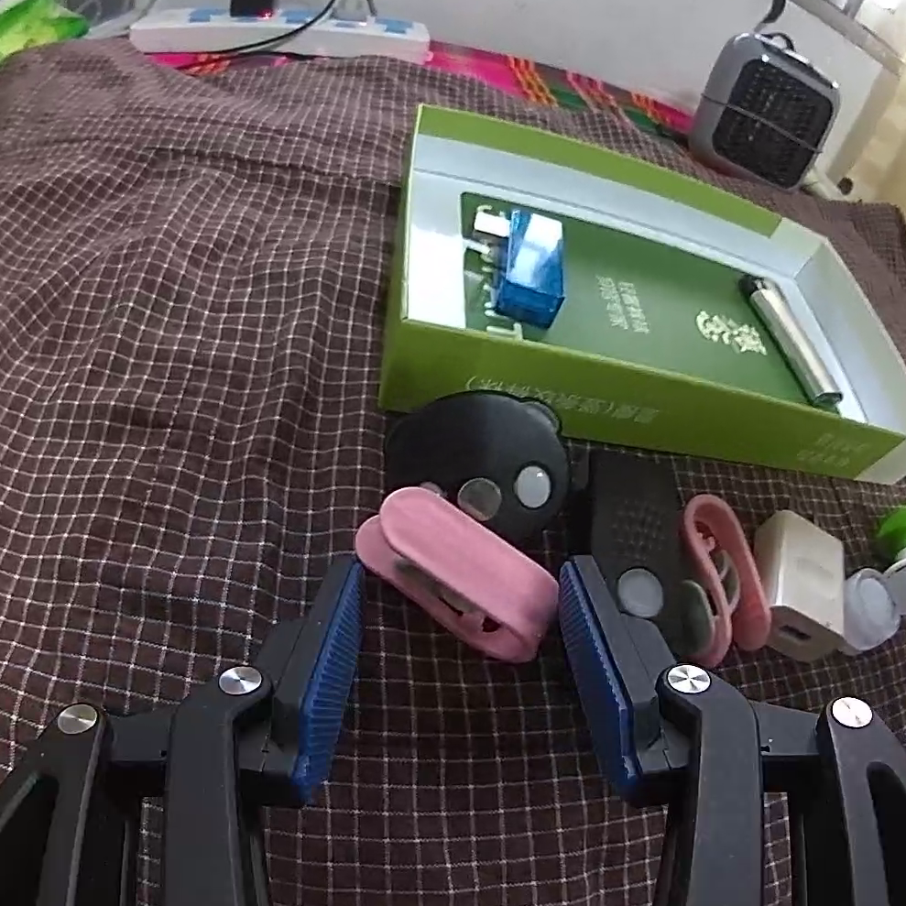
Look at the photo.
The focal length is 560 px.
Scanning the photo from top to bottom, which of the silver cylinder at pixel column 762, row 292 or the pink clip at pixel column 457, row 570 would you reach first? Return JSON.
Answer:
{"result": "the silver cylinder"}
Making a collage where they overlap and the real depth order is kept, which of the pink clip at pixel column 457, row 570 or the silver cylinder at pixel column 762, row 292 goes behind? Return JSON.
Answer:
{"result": "the silver cylinder"}
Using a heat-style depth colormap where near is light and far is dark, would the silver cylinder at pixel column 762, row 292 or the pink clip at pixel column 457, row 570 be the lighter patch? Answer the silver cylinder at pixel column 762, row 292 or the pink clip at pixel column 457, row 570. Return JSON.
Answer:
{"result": "the pink clip"}
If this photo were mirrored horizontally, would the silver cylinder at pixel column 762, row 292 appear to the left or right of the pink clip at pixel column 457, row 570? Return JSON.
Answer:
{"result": "left"}
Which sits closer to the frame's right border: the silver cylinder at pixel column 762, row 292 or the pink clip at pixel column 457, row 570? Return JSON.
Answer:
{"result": "the silver cylinder"}
